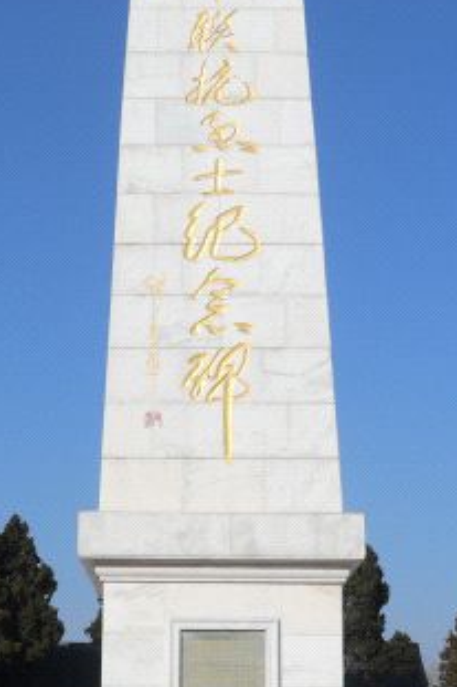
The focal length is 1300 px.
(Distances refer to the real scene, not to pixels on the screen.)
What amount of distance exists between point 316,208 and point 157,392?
2.07m

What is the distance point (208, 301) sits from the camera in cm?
1086

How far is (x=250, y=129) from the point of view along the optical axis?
11395 mm

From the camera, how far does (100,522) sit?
10.1 metres

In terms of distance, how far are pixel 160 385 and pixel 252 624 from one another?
81.9 inches

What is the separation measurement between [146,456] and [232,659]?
1.77 m

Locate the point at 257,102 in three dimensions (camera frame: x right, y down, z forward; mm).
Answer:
(237, -2047, 11494)

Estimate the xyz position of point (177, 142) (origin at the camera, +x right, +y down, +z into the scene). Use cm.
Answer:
(-44, -170, 1137)

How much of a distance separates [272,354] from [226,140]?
1958mm

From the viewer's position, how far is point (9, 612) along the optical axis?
143ft

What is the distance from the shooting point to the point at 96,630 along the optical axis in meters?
54.2

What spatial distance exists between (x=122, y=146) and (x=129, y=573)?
3709 mm

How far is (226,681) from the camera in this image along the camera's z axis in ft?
32.4

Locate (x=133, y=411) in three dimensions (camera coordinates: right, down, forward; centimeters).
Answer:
(-77, 56, 1058)

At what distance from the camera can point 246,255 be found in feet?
36.1

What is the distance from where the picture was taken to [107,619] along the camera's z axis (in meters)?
10.1

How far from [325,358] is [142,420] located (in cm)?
158

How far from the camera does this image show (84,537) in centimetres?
1006
